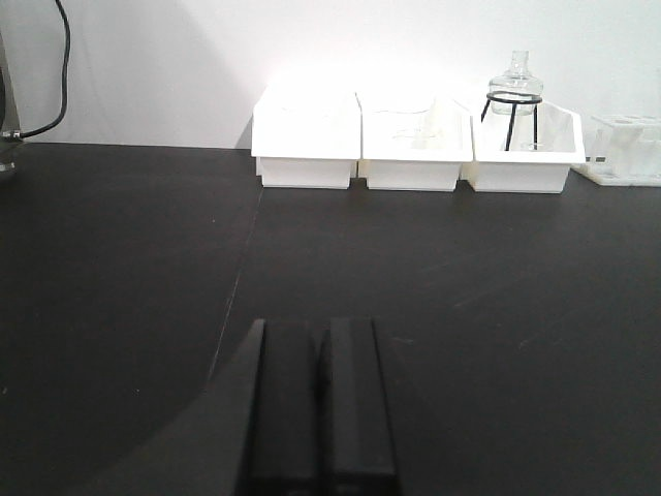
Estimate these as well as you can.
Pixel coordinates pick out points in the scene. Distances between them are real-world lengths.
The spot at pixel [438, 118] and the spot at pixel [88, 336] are 25 in apart.
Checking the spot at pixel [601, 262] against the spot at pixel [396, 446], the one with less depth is the spot at pixel [396, 446].
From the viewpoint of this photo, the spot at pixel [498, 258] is 22 in away.
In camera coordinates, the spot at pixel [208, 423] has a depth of 3 in.
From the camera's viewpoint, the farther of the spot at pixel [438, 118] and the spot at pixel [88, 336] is the spot at pixel [438, 118].
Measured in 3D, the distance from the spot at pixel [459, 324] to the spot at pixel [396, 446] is 15 in.
